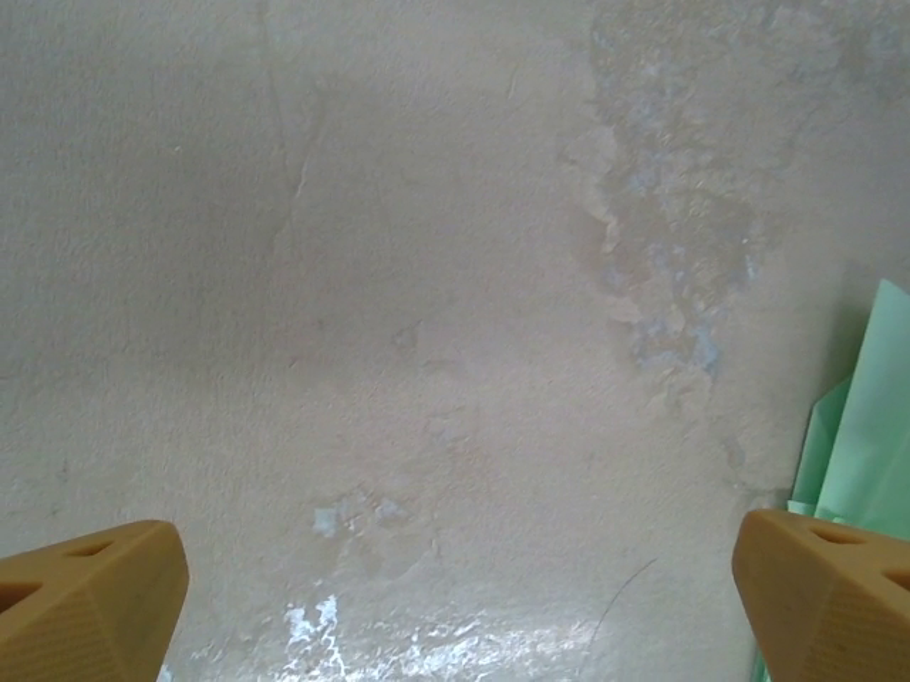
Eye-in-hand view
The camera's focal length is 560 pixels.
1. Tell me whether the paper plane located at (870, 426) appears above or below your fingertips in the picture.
above
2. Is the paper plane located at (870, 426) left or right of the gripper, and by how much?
0.189 metres right
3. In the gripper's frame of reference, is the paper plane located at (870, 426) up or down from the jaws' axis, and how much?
0.073 metres down
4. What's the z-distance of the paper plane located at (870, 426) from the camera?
0.248 metres
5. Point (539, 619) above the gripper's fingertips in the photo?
no
